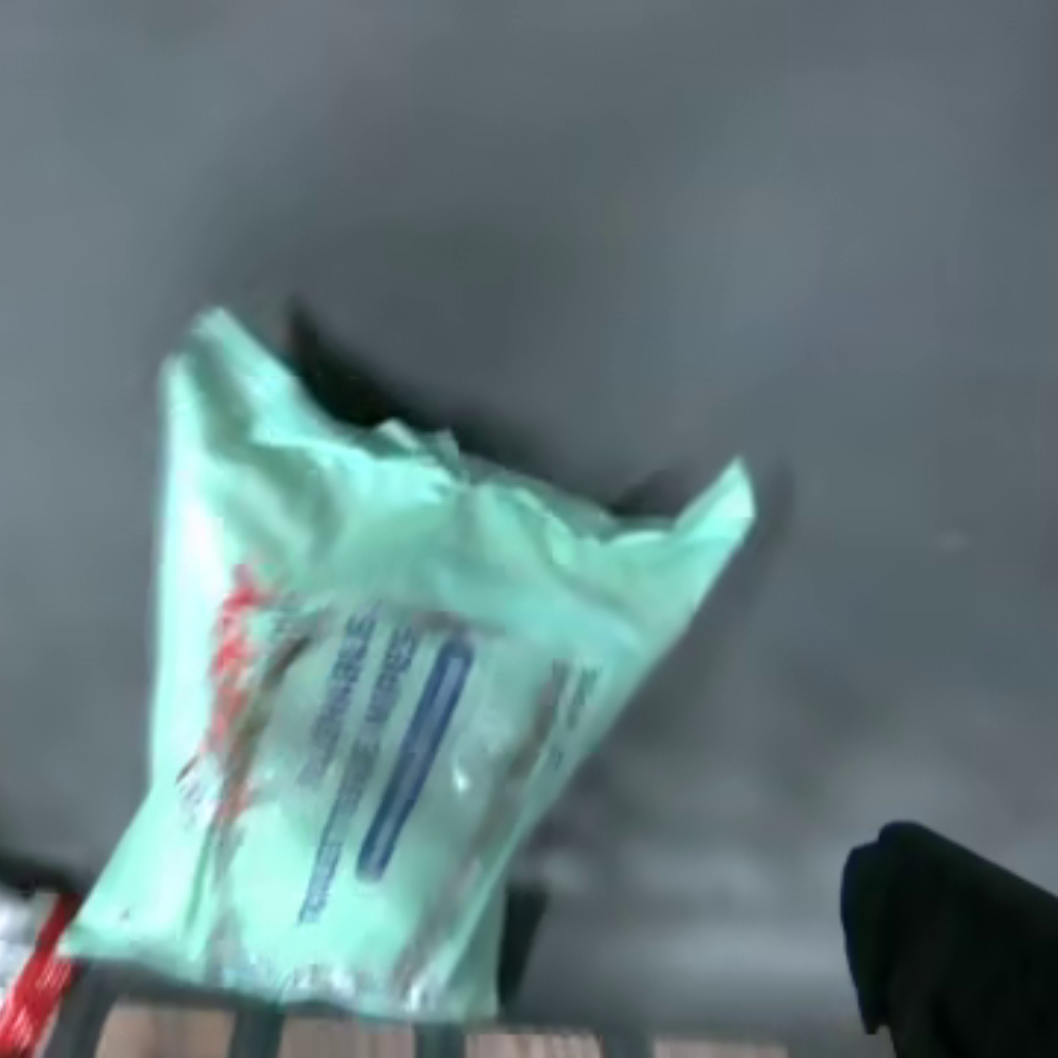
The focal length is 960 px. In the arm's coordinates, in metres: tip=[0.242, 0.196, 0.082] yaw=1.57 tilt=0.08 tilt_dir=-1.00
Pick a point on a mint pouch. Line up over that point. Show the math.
Mint pouch: at (421, 615)
Where the gripper would land: (425, 652)
Error right in the image ≈ -0.001 m
Error up in the image ≈ 0.004 m
Image right, in the arm's axes = (cos(yaw), sin(yaw)) = (cos(1.57), sin(1.57)) = (0.001, 1.000)
Image up, in the arm's axes = (-sin(yaw), cos(yaw)) = (-1.000, 0.001)
Move = error right × image right + error up × image up = -0.001 × (0.001, 1.000) + 0.004 × (-1.000, 0.001) = (-0.004, -0.001) m
Target = tip + move = (0.242, 0.196) + (-0.004, -0.001) = (0.238, 0.195) m
Distance to move = √((-0.004)² + (-0.001)²) = 0.004 m
Lined up before the move (within 0.02 m)? 0.004 < 0.02, so yes
